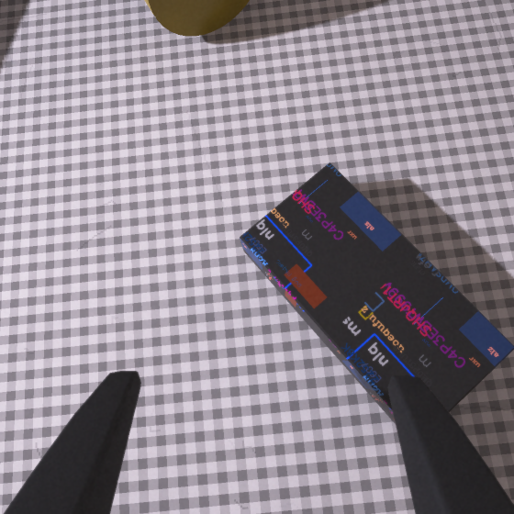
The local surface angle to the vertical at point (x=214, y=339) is 90 deg.
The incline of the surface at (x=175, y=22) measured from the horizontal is 90 deg.
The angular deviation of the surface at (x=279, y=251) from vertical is 90 deg.
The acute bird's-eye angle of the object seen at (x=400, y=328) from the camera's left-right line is 50 deg.
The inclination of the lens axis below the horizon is 76 deg.
